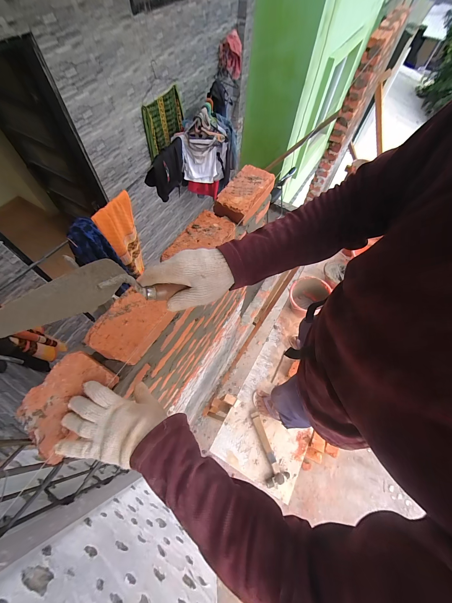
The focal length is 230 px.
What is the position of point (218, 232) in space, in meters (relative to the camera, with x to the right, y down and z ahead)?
(-0.018, -0.171, 0.582)

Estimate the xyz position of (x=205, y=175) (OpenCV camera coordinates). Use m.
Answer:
(-0.183, -1.136, 2.094)

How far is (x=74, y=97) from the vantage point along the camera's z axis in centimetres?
135.6

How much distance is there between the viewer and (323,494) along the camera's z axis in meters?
2.019

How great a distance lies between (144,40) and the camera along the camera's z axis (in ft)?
5.010

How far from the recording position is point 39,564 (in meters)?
0.389

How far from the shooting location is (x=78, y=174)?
5.784ft

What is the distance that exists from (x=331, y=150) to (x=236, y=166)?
962 millimetres

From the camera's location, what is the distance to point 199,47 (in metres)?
1.960

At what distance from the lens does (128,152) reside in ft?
6.105

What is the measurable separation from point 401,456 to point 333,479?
2411 mm

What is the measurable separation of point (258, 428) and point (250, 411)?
0.087 metres

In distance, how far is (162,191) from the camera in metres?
1.473

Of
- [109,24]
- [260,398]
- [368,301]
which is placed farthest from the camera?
[109,24]

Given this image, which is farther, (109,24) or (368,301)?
(109,24)

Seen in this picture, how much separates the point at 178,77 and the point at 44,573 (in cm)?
276.4

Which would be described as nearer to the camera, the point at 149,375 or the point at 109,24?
the point at 149,375

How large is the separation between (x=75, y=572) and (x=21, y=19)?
6.376 ft

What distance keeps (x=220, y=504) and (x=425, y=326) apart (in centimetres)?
28.8

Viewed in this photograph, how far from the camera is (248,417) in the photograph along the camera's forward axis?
3.774 ft

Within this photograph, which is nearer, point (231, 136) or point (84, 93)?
point (84, 93)

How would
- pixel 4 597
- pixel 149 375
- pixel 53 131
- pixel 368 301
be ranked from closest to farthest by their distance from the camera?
pixel 368 301 < pixel 4 597 < pixel 149 375 < pixel 53 131

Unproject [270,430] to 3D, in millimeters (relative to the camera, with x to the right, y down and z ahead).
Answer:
(216, 625, 1126)
